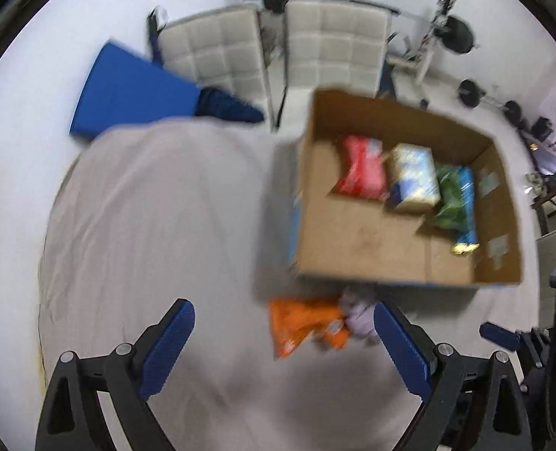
1. I want to know how far the surface at column 475, row 183 is from the camera. Use centimeters. No need to be exact.
Roughly 31 cm.
2. How far into the scene is the surface at column 445, row 158, counting from the camera in centimeters? No need to be exact.
Roughly 34 cm.
3. Distance of the surface at column 416, row 357 from the lens in centimeters? No need to be exact.
Roughly 6 cm.
